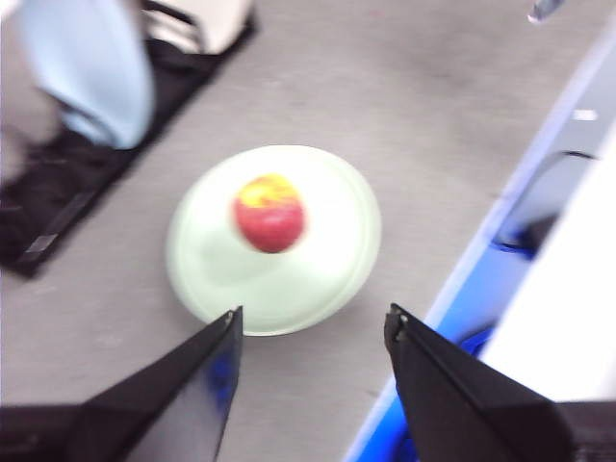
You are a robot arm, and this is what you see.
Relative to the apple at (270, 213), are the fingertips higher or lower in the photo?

lower

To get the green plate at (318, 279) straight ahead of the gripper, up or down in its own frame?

down

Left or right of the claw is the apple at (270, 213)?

left

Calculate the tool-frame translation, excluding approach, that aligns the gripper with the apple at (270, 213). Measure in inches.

left by 1.2, then down by 0.9

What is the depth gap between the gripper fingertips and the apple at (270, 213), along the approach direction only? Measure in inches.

6.8

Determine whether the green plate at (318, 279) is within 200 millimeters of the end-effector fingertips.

no

